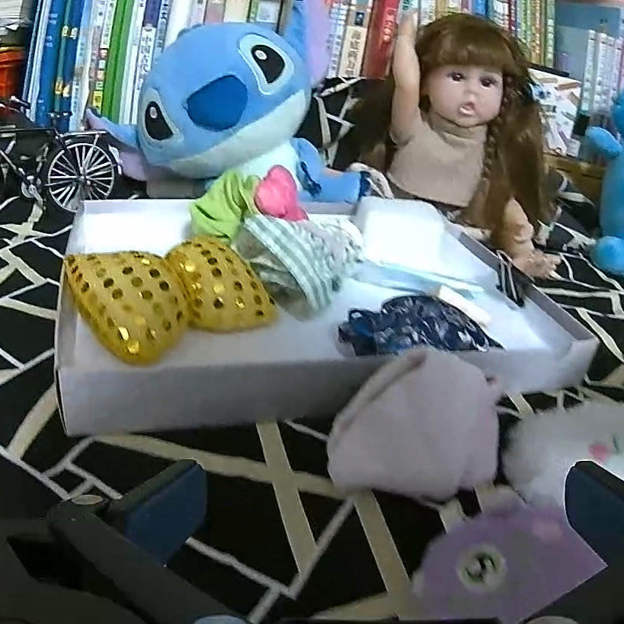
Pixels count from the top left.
Prompt: Moving the model bicycle away from the photo's centre by pushing: which side is the pusher on, right or left?
Response: right

Prompt: If a hand at the photo's centre reaches for the pale pink cloth at (420, 430), does it go left or right?
Response: right

